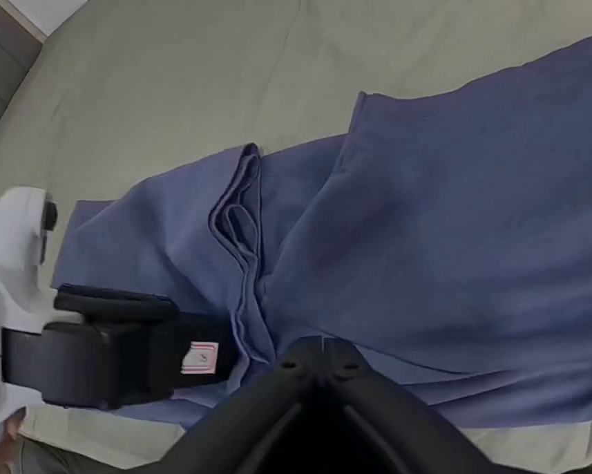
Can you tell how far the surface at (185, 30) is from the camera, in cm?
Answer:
45.0 cm
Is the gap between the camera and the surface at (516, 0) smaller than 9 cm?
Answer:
no
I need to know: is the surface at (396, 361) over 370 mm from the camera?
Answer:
no
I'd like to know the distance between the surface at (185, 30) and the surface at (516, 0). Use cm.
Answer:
39.6 cm
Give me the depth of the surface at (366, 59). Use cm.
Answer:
27.2 cm
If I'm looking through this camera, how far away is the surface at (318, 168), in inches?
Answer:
9.5 in
